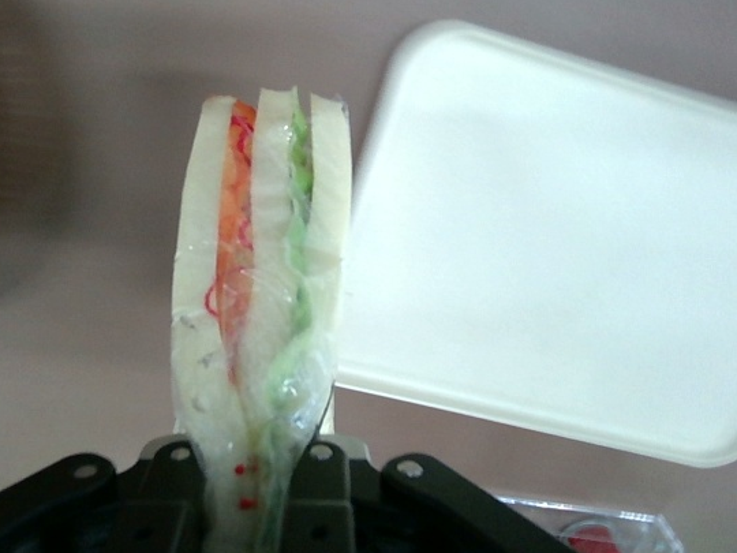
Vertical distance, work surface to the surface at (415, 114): 0.000 metres
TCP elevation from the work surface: 0.206 metres
